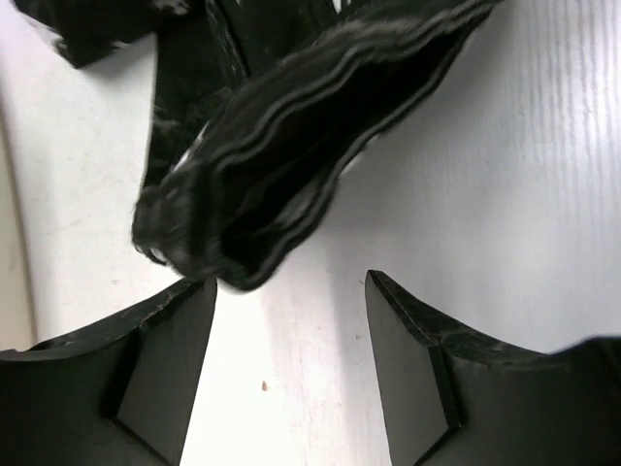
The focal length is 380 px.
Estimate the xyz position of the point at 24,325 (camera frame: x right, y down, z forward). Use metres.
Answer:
(-0.261, 0.083, 0.353)

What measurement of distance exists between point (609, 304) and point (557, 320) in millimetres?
23

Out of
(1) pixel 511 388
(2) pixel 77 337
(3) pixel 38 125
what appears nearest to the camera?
(1) pixel 511 388

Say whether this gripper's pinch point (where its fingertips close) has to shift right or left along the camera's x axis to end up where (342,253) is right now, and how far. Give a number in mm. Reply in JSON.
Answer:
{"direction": "right", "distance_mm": 28}

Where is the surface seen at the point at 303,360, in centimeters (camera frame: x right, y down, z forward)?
(0.0, 8.0, 24.5)

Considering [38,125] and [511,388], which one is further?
[38,125]

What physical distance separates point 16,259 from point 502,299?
399 mm

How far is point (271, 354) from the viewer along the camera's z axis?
255mm

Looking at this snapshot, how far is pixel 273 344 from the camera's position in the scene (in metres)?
0.253

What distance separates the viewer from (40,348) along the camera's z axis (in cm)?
7.9

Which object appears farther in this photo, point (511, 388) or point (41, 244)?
point (41, 244)

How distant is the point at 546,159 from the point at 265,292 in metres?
0.174

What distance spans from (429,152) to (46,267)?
348 mm

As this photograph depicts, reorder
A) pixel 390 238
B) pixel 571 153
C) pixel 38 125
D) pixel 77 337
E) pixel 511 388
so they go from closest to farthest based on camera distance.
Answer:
1. pixel 511 388
2. pixel 77 337
3. pixel 571 153
4. pixel 390 238
5. pixel 38 125

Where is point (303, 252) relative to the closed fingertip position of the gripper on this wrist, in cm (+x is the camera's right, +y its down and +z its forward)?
(0.5, -0.7, 8.7)

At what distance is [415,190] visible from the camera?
0.206 m

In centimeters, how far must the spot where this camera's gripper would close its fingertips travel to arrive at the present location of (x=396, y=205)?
9.0

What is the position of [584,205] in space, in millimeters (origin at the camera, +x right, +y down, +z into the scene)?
(131, -15, 175)

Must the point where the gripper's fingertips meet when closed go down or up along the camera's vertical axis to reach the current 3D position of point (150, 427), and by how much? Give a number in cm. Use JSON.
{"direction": "down", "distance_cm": 2.9}

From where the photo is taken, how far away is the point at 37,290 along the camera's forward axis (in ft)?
1.181

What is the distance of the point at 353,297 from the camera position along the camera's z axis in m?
0.226

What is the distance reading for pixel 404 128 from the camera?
20.5 cm

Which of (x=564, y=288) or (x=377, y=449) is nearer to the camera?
(x=564, y=288)

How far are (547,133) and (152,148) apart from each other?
0.735ft

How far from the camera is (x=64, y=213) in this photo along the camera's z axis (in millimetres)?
332

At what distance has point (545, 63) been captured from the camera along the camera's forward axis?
0.176 m

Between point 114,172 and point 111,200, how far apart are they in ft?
0.075
